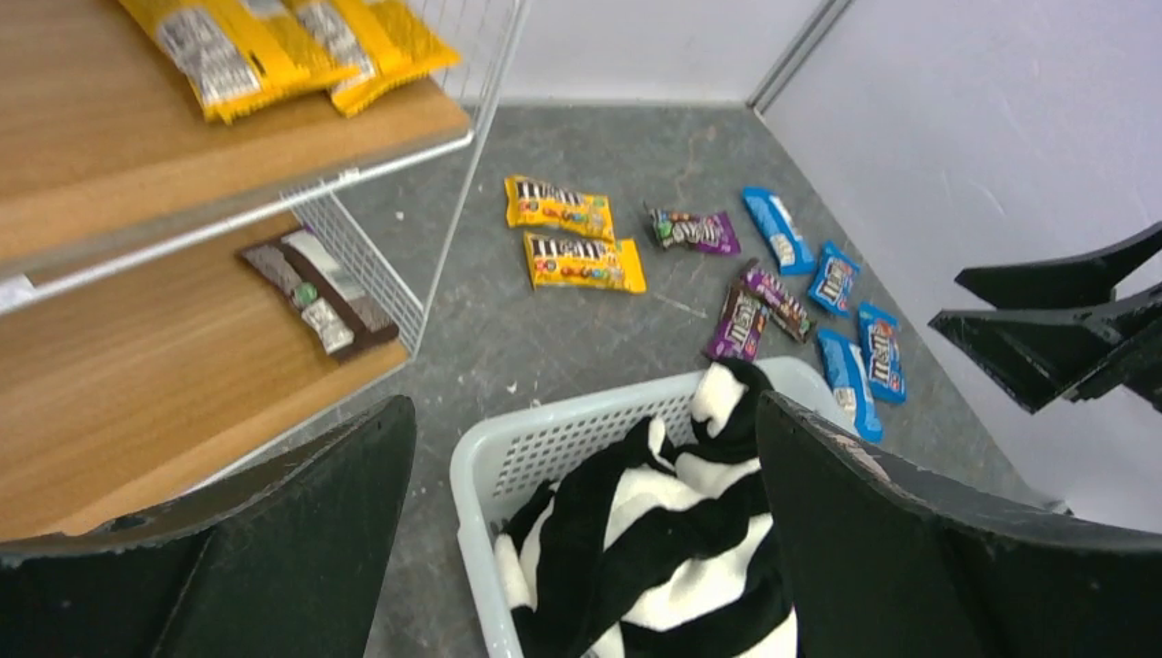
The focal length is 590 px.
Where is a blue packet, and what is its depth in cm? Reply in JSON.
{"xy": [784, 240], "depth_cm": 76.9}
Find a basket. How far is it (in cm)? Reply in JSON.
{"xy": [526, 446], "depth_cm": 41.3}
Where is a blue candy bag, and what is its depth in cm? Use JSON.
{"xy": [877, 322], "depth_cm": 76.5}
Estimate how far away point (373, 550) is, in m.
0.119
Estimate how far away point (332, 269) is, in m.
0.475
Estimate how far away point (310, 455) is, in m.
0.100
